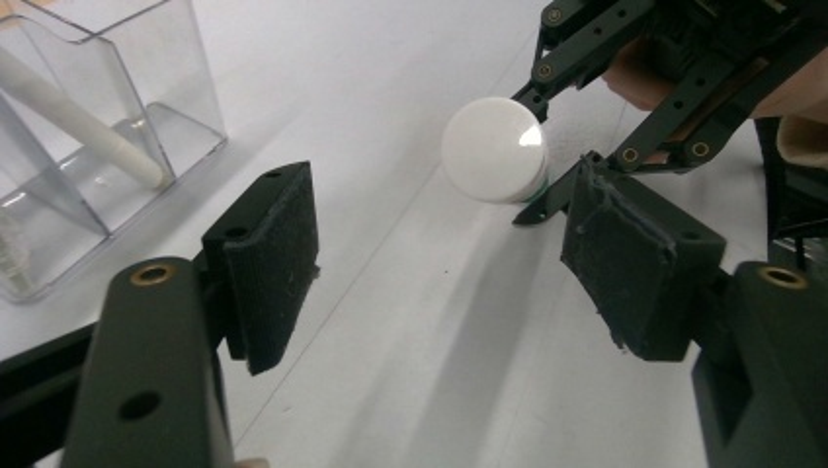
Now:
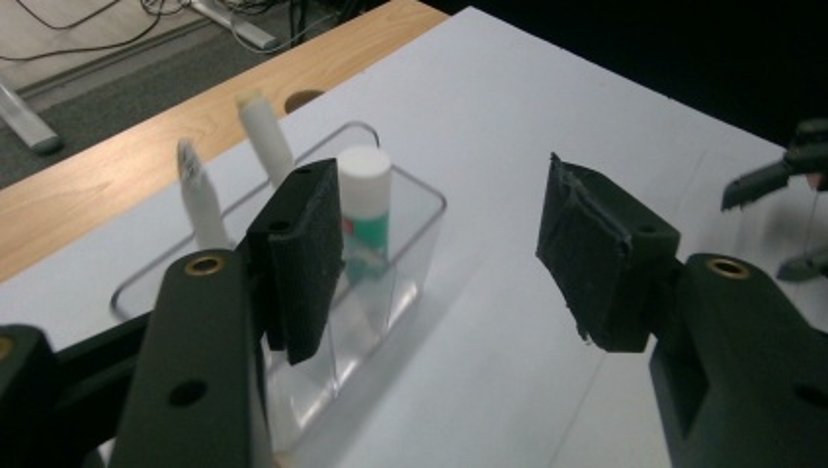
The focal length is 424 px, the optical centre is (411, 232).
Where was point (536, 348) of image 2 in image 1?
[350, 177]
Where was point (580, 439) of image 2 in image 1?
[391, 249]
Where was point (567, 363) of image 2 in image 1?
[383, 188]
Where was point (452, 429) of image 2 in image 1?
hidden
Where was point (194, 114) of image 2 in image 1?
out of view
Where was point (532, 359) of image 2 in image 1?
[345, 187]
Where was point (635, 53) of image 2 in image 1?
out of view
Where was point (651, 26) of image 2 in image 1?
out of view
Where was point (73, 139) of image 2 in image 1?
out of view
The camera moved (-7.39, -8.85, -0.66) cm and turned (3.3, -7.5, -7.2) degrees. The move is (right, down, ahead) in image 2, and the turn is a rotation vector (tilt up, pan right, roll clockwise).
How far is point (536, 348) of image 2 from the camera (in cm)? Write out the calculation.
In image 1: (350, 177)
Lens distortion: small
Corrected for the turn = (350, 177) rotated by (-3.3, 7.5, 7.2) degrees = (412, 198)
Shift in y = 198 - 348 = -150 px
Pixels from centre = 198 - 232 = -34 px
Depth = (focal length × move down - pixels from centre × move ahead) / shift = (424 × (-8.85) - (-34) × (-0.66)) / (-150) = (-3752.4 - 22.44) / (-150) = -3774.84 / (-150) = 25.2 cm
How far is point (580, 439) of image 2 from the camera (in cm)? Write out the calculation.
In image 1: (391, 249)
Lens distortion: small
Corrected for the turn = (391, 249) rotated by (-3.3, 7.5, 7.2) degrees = (443, 274)
Shift in y = 274 - 439 = -165 px
Pixels from centre = 274 - 232 = 42 px
Depth = (focal length × move down - pixels from centre × move ahead) / shift = (424 × (-8.85) - 42 × (-0.66)) / (-165) = (-3752.4 - (-27.72)) / (-165) = -3724.68 / (-165) = 22.6 cm
